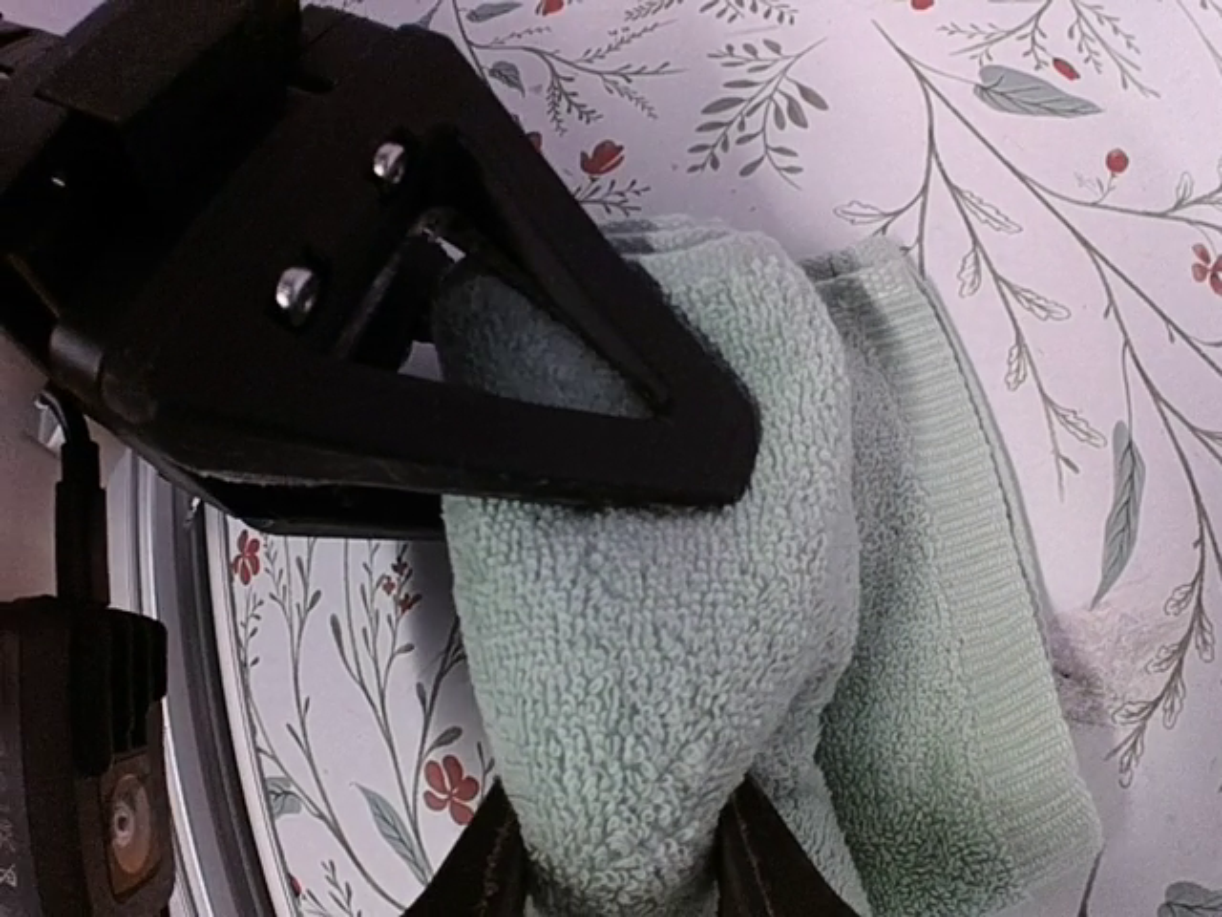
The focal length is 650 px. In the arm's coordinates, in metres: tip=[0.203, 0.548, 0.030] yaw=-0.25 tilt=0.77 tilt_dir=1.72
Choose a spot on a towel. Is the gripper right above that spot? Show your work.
Towel: pixel (659, 658)
Going straight down, the gripper lands at: (623, 787)
Offset right in the picture ≈ 0.012 m
Offset up in the picture ≈ 0.023 m
Picture right, in the arm's axes = (cos(yaw), sin(yaw)) = (cos(-0.25), sin(-0.25)) = (0.969, -0.247)
Picture up, in the arm's axes = (-sin(yaw), cos(yaw)) = (0.247, 0.969)
Move = offset right × picture right + offset up × picture up = 0.012 × (0.969, -0.247) + 0.023 × (0.247, 0.969) = (0.017, 0.019) m
Target = tip + move = (0.203, 0.548) + (0.017, 0.019) = (0.220, 0.567) m
Distance to move = √(0.017² + 0.019²) = 0.025 m
Lined up (within 0.02 m)? 0.025 ≥ 0.02, so no
